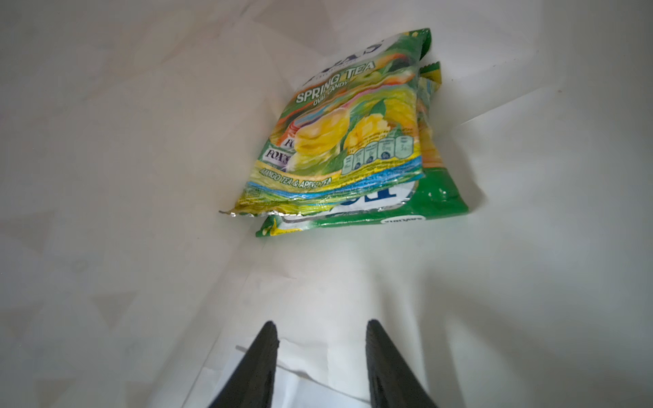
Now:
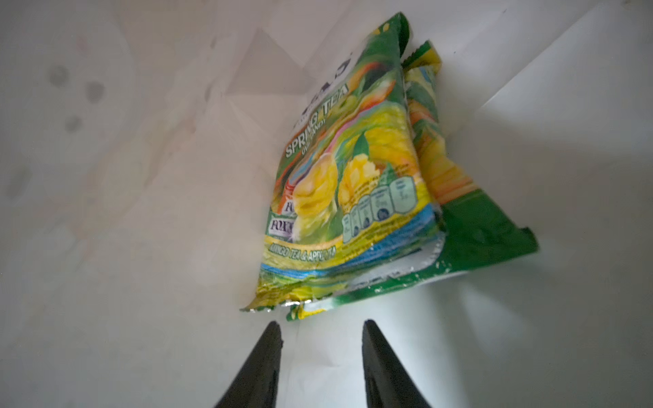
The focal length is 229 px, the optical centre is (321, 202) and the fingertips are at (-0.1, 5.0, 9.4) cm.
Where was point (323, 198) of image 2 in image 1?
[328, 142]
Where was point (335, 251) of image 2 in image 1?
[330, 180]
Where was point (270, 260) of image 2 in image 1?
[259, 180]
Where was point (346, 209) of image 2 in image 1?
[351, 151]
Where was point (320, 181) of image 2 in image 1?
[328, 129]
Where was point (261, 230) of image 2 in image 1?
[254, 154]
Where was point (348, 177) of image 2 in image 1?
[360, 128]
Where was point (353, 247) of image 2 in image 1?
[352, 176]
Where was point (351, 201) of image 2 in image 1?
[358, 145]
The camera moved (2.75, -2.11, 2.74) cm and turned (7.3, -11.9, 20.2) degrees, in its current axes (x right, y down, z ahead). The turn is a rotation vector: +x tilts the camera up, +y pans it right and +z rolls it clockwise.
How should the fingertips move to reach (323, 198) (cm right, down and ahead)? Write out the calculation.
In image 1: (328, 142)
Lens distortion: small
Without the rotation = (328, 142) rotated by (-7.3, 11.9, -20.2) degrees = (359, 164)
Parallax in x = 359 − 323 = 36 px
Pixels from centre = 359 − 321 = 38 px
Depth = (focal length × move right − pixels from centre × move ahead) ÷ parallax = (229 × 2.75 − 38 × 2.74) ÷ 36 = (629.75 − 104.12) ÷ 36 = 525.63 ÷ 36 = 14.6 cm
Right of the camera = (x − centre x) × depth ÷ focal length = (323 − 321) × 14.6 ÷ 229 = 0.1 cm
Down from the camera = (y − centre y) × depth ÷ focal length = (198 − 202) × 14.6 ÷ 229 = -0.3 cm
From the fingertips = (right, down, depth) − fingertips = (0.1, -0.3, 14.6) − (-0.1, 5.0, 9.4) = (0.2, -5.3, 5.2) cm
Between the fingers? no
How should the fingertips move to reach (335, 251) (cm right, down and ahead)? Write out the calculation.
In image 1: (330, 180)
Lens distortion: small, but non-square pixels can throw off triangulation
Depth by eye ≈ 12.4 cm
Right of the camera ≈ 0.7 cm
Down from the camera ≈ 2.5 cm
From the fingertips = (right, down, depth) − fingertips = (0.7, 2.5, 12.4) − (-0.1, 5.0, 9.4) = (0.8, -2.5, 3.0) cm
Between the fingers? no
